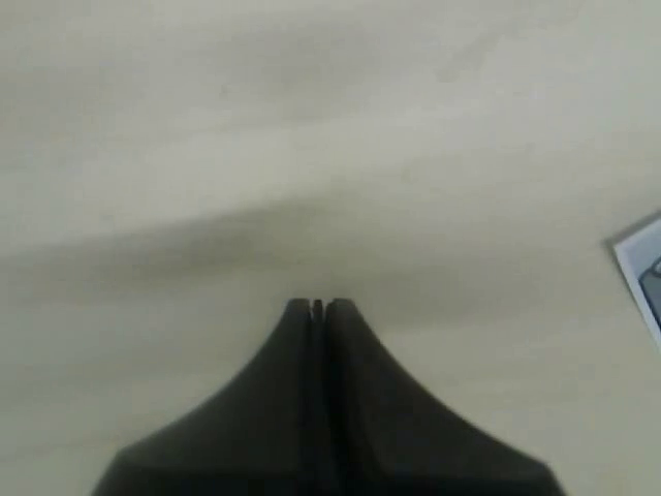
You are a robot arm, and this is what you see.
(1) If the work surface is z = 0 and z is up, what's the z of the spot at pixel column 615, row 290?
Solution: 0.0 inches.
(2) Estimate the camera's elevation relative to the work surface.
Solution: 7.5 inches.
